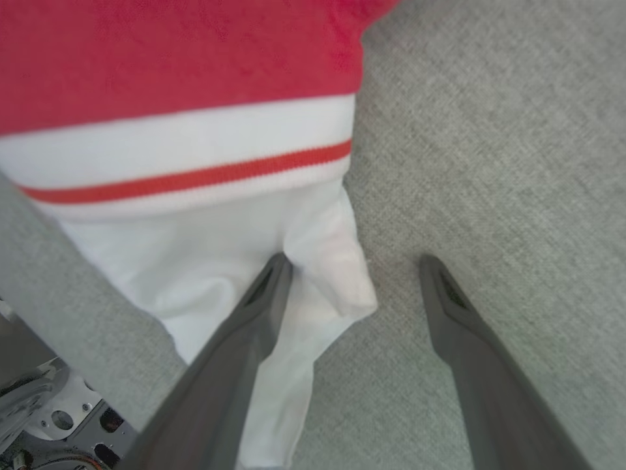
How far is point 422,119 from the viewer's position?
0.246ft

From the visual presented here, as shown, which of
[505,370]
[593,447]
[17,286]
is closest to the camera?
[505,370]

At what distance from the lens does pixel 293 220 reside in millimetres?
91

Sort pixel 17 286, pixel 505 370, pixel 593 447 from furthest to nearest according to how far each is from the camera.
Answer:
pixel 17 286, pixel 593 447, pixel 505 370

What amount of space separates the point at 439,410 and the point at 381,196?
7.0 centimetres

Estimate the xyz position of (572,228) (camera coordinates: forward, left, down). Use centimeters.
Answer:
(7.4, -6.6, -0.2)

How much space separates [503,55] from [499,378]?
0.234 ft

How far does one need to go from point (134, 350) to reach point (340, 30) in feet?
0.390

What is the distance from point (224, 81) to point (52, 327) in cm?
11.5

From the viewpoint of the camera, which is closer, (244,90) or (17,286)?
(244,90)

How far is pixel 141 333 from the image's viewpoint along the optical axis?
113mm

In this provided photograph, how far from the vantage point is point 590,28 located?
0.064 metres

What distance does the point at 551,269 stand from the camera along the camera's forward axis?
78 mm

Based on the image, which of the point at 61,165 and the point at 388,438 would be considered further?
the point at 388,438

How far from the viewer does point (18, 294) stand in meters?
0.123

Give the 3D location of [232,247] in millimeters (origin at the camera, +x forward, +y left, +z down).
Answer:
(96, 23, 4)

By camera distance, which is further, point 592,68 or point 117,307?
point 117,307

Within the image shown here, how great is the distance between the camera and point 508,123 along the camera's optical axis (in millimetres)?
71

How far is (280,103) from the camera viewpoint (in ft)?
0.232

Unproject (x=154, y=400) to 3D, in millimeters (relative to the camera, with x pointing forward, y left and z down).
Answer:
(120, 57, 60)

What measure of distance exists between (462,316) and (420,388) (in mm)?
34

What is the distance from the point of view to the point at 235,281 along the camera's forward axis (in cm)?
10.0

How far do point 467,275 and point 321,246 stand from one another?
0.133 feet
